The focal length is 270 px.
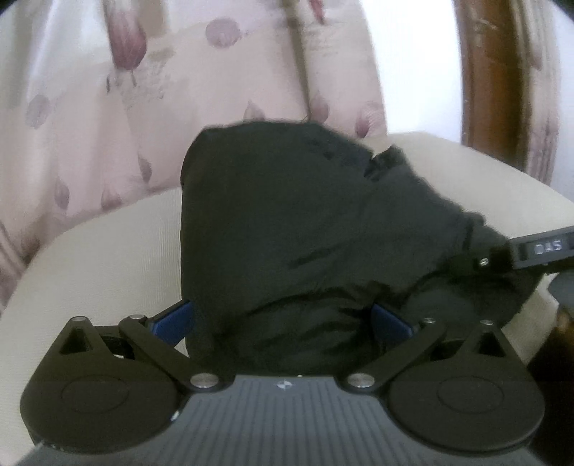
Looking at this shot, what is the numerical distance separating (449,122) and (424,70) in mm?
248

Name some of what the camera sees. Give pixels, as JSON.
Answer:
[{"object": "dark wooden post", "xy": [495, 72]}]

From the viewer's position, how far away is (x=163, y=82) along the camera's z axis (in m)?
0.468

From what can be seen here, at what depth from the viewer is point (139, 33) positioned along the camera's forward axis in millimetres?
369

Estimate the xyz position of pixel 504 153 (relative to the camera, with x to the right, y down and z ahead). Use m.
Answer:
(1.159, -0.446, 0.990)

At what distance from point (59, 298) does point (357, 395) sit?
43.6 centimetres

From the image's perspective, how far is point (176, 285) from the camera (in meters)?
0.303

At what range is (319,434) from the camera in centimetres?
4.2

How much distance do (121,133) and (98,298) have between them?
1.350ft

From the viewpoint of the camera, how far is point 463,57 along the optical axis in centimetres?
67.7

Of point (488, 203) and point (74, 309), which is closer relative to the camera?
point (74, 309)

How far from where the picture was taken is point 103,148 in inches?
20.21

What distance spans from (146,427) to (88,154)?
0.693 meters

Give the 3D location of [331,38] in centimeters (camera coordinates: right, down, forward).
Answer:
(11.9, -49.1, 51.9)

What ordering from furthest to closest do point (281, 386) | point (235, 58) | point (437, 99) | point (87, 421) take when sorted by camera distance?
point (437, 99)
point (235, 58)
point (281, 386)
point (87, 421)

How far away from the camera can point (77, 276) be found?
0.340m

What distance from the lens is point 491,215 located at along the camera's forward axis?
12.77 inches
